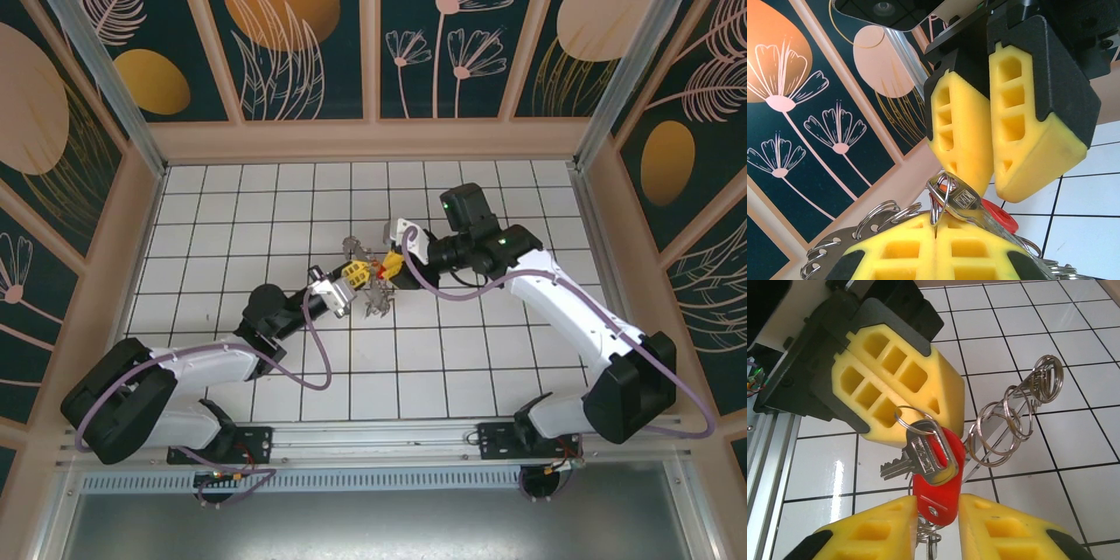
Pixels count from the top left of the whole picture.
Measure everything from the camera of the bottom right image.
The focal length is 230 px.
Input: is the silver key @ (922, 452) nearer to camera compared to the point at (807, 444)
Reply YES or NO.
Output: YES
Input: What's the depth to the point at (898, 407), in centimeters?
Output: Roughly 9.6cm.
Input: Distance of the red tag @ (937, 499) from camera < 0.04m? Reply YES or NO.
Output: NO
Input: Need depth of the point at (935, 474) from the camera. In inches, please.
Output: The point at (935, 474) sits about 3.4in away.
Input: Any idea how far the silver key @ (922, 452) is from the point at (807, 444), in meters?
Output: Best guess: 0.339m.
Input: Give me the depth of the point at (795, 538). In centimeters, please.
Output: 29.8cm from the camera.
